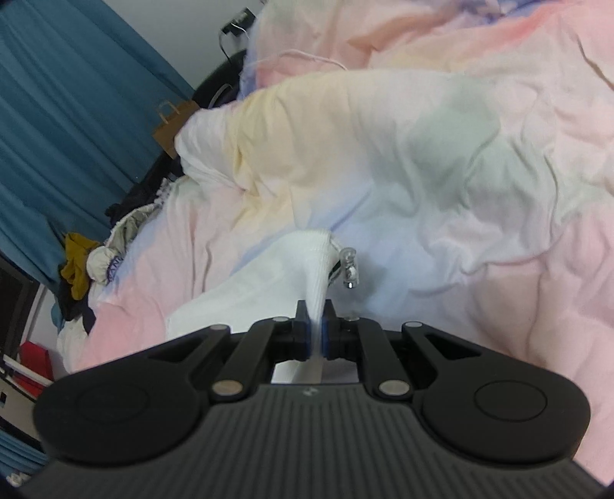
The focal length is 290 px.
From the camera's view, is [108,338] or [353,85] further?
[108,338]

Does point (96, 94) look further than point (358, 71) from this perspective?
Yes

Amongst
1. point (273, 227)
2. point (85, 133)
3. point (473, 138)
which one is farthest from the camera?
point (85, 133)

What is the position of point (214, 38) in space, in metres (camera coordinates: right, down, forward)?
(-0.505, -1.040, 1.138)

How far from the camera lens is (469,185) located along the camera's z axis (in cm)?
16.1

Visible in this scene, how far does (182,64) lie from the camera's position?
135.1 centimetres

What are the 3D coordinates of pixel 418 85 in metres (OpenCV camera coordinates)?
(0.081, -0.120, 0.187)

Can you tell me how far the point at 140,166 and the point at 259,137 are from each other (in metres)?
1.388

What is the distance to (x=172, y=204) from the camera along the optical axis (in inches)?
17.92

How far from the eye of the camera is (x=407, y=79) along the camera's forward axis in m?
0.193

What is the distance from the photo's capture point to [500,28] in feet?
0.698

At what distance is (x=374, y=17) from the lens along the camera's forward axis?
0.296 metres

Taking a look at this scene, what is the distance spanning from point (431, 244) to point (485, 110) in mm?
104

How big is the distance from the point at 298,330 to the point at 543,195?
148mm

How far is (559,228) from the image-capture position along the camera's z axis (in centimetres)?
11.2

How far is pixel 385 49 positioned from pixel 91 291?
3.753 feet

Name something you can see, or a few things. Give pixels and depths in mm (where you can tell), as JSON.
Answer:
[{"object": "brown paper bag", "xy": [169, 123], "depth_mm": 1163}, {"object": "metal-tipped drawstring", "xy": [349, 269]}, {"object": "crumpled pastel duvet", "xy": [403, 134], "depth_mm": 192}, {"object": "pants", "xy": [311, 265]}]

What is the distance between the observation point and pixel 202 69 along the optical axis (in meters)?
1.353
